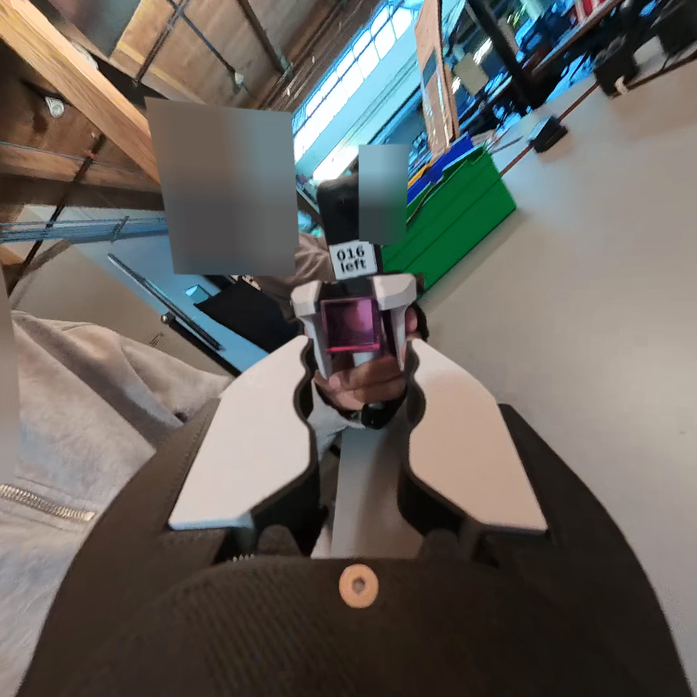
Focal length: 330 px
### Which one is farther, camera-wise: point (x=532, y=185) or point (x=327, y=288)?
Point (x=532, y=185).

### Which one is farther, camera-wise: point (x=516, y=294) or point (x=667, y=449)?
Point (x=516, y=294).

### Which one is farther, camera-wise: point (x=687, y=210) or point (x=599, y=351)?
Point (x=687, y=210).

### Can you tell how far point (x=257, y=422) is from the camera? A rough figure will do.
9 centimetres.

